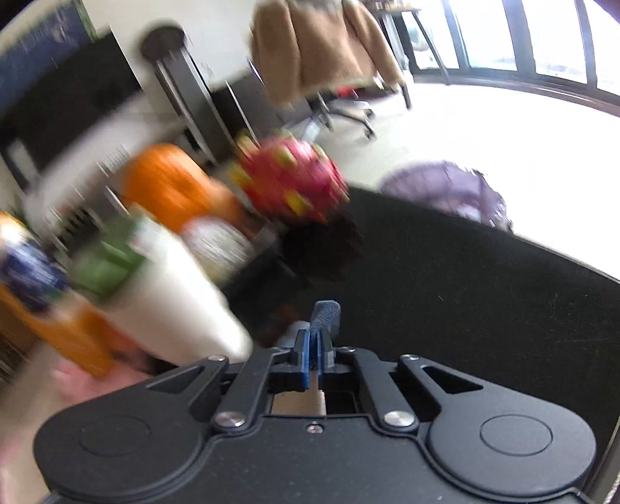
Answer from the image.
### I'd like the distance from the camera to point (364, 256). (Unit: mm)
282 mm.

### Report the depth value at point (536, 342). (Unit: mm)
156 mm.

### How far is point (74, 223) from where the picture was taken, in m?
1.568 m.

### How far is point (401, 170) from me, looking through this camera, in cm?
53.8 cm.

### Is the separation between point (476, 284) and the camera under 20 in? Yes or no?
Yes.

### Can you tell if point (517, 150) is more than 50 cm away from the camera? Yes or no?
Yes.

